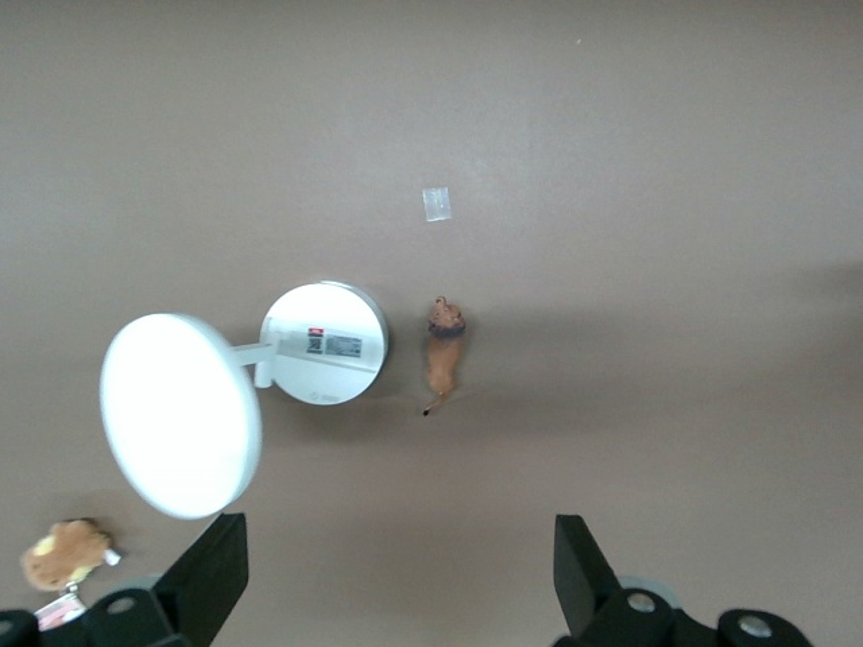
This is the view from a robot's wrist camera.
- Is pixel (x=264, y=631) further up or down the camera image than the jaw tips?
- Down.
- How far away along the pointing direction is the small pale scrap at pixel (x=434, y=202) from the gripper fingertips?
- Approximately 0.348 meters.
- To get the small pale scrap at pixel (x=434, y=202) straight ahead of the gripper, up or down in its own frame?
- Up.
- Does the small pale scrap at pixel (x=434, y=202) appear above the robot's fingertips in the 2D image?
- Yes.
